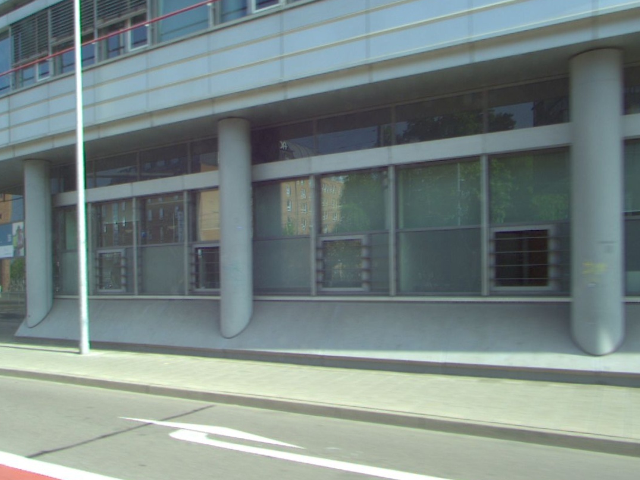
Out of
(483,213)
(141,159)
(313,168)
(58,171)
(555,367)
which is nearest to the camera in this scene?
(555,367)

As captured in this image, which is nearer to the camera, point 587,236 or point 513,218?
point 587,236

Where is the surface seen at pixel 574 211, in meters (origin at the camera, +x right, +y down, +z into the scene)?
(3.52, -0.36, 8.60)

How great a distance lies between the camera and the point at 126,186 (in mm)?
12960

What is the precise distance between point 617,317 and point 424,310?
2.73m

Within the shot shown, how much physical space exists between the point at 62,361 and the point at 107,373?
5.81 feet

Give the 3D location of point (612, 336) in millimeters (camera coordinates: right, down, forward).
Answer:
(3850, 1245, 8076)

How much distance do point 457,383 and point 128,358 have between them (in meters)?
5.86

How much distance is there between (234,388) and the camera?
7.90 metres

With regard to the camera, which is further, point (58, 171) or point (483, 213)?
point (58, 171)

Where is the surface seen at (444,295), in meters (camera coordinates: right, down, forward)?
(2.02, 0.89, 9.82)

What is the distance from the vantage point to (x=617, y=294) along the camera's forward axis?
26.6 ft

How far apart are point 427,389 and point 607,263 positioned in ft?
9.35

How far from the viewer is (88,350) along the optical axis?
11279mm

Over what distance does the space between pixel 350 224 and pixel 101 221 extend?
6.54m

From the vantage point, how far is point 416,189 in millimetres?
10408

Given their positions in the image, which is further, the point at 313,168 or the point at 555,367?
the point at 313,168

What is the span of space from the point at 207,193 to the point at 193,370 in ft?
14.0

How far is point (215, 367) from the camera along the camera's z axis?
377 inches

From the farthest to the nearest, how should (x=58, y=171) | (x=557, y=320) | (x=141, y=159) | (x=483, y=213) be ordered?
1. (x=58, y=171)
2. (x=141, y=159)
3. (x=483, y=213)
4. (x=557, y=320)

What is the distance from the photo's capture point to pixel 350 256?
1083 centimetres

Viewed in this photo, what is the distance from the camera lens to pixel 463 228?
32.1 feet

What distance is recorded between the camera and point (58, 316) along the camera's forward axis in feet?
44.0
